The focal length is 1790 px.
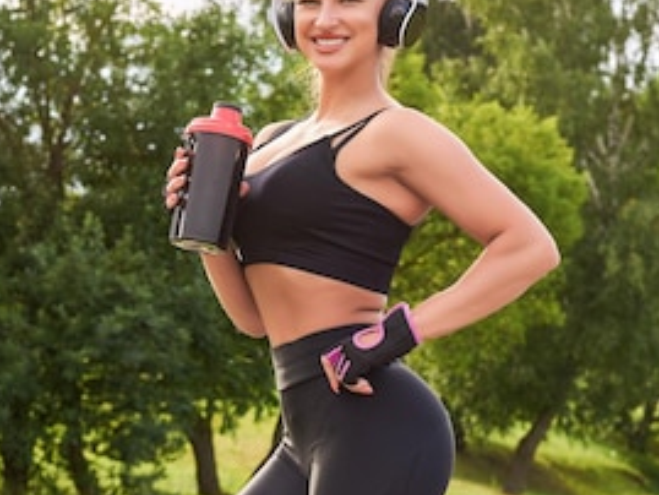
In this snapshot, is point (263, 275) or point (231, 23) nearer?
point (263, 275)

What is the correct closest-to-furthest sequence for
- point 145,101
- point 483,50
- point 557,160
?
point 145,101 → point 557,160 → point 483,50

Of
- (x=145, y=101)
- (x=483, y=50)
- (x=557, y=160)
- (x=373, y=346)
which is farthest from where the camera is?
(x=483, y=50)

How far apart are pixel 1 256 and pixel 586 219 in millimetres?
17007

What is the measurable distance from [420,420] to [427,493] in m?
0.14

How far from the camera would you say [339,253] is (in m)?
3.39

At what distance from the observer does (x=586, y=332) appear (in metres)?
37.4

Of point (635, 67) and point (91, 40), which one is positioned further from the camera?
point (635, 67)

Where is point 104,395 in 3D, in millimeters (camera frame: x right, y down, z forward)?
(-3117, 2048, 24645)

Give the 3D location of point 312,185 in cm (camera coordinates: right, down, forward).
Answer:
(-3, -12, 338)

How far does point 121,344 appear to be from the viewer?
78.1ft

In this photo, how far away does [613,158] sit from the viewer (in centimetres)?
3915

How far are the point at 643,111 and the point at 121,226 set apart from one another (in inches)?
673

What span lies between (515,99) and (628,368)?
618 cm

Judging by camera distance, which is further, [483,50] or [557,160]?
[483,50]

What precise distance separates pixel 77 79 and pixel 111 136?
100 centimetres

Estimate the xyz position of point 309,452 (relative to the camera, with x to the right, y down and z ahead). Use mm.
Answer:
(-38, 392, 3416)

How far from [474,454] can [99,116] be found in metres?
24.5

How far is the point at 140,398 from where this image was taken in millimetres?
24367

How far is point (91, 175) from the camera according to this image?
2606cm

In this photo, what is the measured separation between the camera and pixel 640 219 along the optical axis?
1447 inches

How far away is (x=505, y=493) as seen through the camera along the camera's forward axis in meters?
38.2

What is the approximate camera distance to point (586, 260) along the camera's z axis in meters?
38.0
